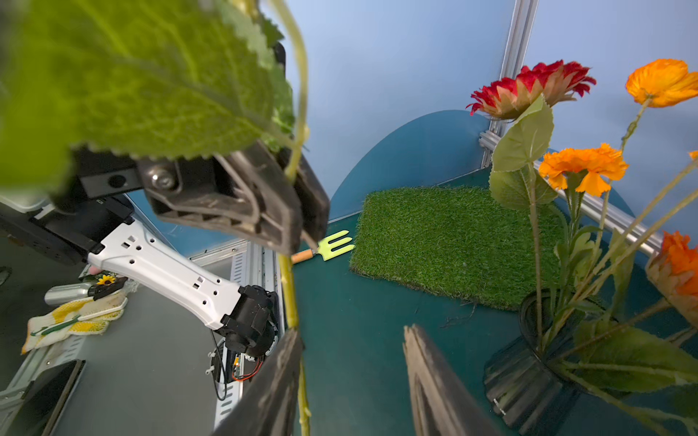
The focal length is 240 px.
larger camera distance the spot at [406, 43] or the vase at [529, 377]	the spot at [406, 43]
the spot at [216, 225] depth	99 mm
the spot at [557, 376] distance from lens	273 mm
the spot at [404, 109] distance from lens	671 mm
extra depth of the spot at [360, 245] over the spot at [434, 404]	591 mm
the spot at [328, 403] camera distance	425 mm
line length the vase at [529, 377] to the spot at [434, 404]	346 mm
